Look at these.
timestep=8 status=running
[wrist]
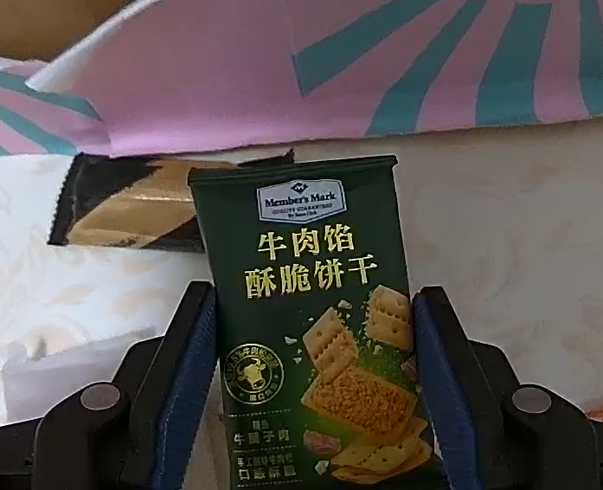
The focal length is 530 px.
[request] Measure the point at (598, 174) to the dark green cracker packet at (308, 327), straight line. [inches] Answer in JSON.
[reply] {"estimate_in": 5.2}
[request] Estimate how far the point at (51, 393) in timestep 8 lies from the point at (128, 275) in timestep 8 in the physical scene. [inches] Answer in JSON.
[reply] {"estimate_in": 2.1}
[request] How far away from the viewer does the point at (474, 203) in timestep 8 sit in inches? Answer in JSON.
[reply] {"estimate_in": 7.2}
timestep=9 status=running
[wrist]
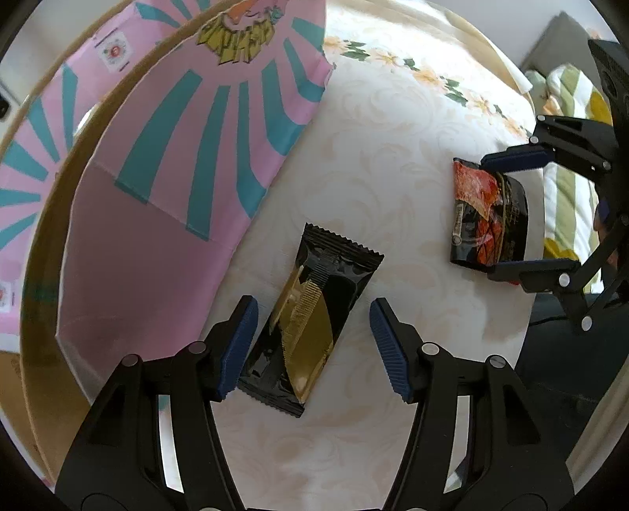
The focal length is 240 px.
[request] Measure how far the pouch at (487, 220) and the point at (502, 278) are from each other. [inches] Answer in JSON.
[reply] {"estimate_in": 1.4}
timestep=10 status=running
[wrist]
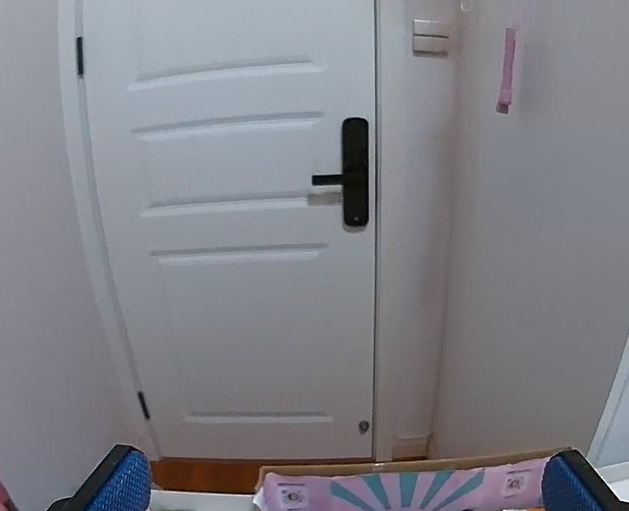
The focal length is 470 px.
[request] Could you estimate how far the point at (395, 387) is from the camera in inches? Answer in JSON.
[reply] {"estimate_in": 53.8}
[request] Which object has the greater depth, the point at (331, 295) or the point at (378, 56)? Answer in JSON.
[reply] {"estimate": "point at (331, 295)"}
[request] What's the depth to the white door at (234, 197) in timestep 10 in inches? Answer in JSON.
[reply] {"estimate_in": 46.2}
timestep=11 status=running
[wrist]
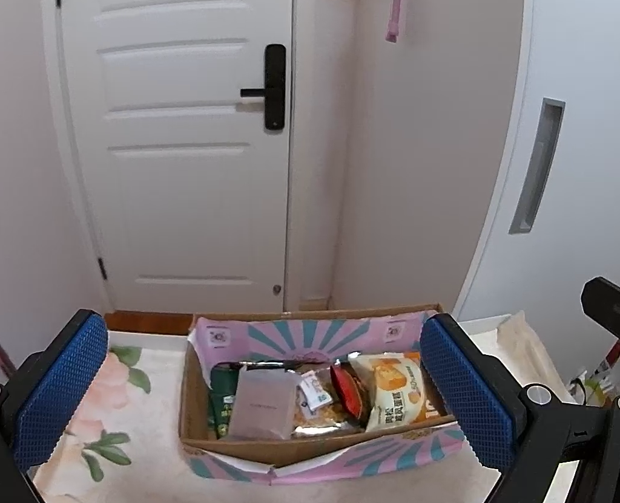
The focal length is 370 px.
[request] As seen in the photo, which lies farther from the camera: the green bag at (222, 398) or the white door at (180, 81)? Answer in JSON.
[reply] {"estimate": "white door"}
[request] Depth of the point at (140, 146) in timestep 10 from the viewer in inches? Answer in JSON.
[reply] {"estimate_in": 44.4}
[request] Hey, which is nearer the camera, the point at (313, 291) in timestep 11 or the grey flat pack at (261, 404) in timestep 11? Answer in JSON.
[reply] {"estimate": "grey flat pack at (261, 404) in timestep 11"}
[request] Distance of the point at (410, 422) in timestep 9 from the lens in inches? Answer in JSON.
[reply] {"estimate_in": 4.1}
